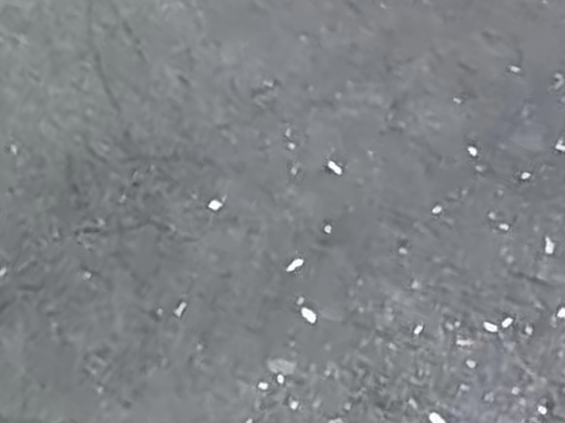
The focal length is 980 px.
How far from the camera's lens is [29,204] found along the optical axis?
1.916 feet

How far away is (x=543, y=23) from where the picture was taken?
2.393 ft

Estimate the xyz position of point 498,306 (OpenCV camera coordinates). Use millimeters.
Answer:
(114, 49, 525)

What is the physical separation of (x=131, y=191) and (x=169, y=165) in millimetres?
31

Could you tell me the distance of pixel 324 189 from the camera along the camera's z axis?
0.59 m

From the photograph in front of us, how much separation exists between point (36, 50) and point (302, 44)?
0.633 ft

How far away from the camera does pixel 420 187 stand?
1.956 feet

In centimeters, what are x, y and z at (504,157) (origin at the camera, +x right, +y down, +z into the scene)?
(13.9, -3.4, 61.3)

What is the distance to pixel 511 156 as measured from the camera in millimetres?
615

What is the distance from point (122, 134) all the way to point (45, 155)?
0.05 m

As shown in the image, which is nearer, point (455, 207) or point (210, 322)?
point (210, 322)

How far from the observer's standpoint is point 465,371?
49.6cm

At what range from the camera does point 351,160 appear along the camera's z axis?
0.61m

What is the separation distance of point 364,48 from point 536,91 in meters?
0.13

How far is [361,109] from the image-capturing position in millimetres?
647

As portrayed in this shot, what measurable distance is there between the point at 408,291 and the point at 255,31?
26.8 cm

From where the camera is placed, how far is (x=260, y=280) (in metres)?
0.54

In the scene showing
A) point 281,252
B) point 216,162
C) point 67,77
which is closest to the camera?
point 281,252

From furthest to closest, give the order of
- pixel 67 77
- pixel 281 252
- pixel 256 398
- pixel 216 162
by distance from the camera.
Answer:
pixel 67 77
pixel 216 162
pixel 281 252
pixel 256 398

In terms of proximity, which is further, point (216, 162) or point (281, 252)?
point (216, 162)

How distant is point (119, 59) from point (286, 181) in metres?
0.18

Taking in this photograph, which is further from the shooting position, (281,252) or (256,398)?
(281,252)

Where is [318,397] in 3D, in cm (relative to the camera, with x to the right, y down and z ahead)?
(1.7, 8.8, 48.2)
